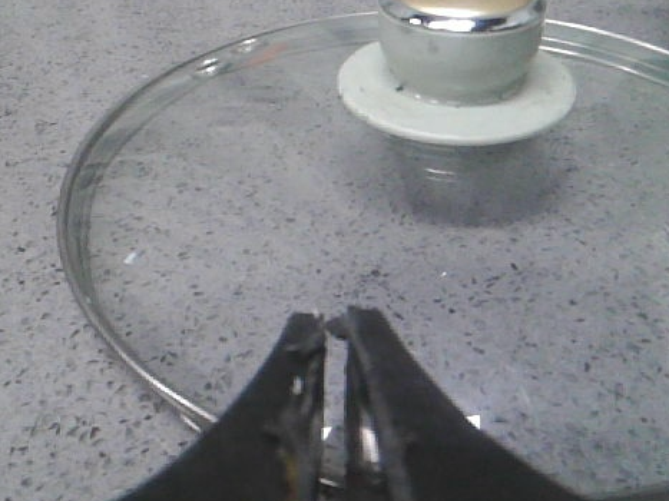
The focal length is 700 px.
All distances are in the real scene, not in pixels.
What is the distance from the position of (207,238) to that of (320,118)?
8.1 centimetres

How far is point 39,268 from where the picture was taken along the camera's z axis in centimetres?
20.4

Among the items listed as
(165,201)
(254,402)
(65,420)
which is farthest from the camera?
(165,201)

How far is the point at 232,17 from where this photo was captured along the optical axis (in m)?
0.350

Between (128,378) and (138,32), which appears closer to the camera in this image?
(128,378)

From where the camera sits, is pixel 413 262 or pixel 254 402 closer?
pixel 254 402

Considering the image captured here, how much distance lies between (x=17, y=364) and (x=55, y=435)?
2.6 centimetres

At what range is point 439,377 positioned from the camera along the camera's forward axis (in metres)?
0.172

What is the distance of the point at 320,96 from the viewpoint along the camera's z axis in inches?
11.15

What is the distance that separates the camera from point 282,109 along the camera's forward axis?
0.903ft

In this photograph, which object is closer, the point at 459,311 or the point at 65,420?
the point at 65,420

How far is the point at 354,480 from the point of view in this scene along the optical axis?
98 mm

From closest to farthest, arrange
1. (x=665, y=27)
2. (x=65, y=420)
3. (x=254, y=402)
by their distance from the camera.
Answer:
(x=254, y=402) → (x=65, y=420) → (x=665, y=27)

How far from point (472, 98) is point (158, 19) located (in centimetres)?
21.2

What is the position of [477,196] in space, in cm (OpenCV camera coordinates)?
(4.6, -1.7, 22.8)

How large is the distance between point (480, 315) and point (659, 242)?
6.4 centimetres

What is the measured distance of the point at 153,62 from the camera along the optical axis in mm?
310

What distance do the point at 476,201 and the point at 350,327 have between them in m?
0.130

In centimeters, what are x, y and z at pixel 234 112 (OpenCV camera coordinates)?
(-3.9, -5.4, 27.4)

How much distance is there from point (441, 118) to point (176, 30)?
7.54 inches

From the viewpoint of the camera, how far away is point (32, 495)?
150 millimetres

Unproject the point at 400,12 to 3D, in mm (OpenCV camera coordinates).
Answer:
(18, -66, 190)

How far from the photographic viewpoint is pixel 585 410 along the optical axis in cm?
16.4
